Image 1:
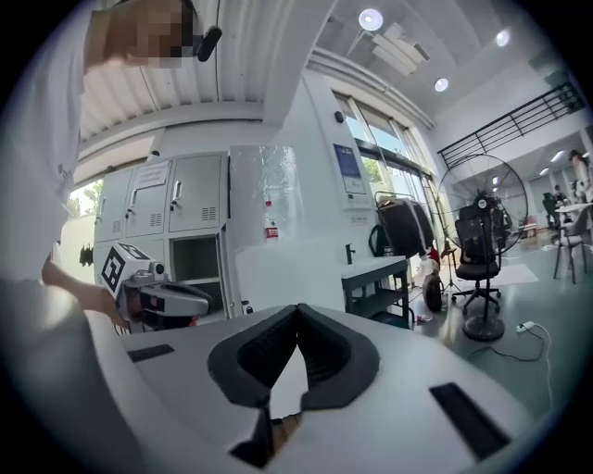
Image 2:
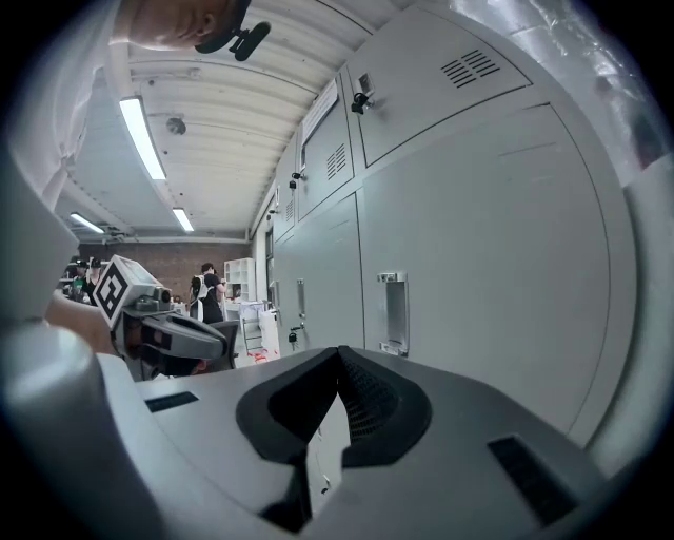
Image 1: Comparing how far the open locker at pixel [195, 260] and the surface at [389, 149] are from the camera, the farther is the surface at [389, 149].
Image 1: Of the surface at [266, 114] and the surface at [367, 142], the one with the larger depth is the surface at [367, 142].
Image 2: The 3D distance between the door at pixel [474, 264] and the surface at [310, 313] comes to 1.2 feet.
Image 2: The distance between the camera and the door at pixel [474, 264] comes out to 0.4 feet.
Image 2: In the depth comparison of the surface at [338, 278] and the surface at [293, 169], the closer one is the surface at [338, 278].
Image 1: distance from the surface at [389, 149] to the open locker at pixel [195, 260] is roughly 12.2 feet
